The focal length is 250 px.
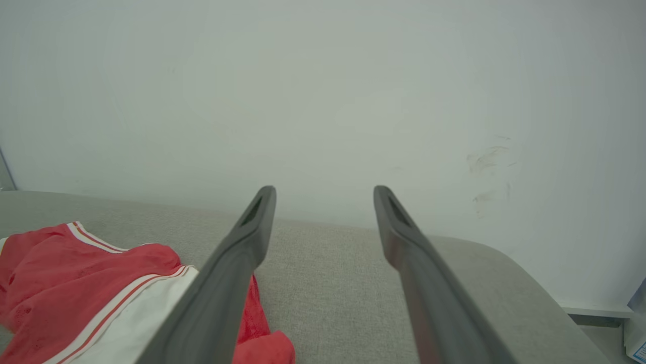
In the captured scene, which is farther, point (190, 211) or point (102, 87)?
point (102, 87)

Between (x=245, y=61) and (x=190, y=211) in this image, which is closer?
(x=190, y=211)

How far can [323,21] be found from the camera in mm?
494

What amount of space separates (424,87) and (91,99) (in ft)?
2.670

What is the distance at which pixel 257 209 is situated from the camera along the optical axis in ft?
0.314

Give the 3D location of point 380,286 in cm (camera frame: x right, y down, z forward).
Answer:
(7.6, 13.7, 31.2)

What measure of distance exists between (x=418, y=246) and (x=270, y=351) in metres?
0.186

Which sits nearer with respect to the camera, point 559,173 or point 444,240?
point 444,240

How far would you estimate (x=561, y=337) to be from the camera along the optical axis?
26.4cm

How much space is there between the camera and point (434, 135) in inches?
21.39

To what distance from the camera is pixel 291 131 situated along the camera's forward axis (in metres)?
0.577

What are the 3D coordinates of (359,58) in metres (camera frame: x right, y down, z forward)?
(0.079, -0.253, 0.509)

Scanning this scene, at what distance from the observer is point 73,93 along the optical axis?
60.8 cm

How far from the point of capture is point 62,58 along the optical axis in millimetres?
579

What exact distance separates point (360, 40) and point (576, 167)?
0.561 meters

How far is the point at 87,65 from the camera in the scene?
579mm

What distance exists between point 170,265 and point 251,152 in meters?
0.357
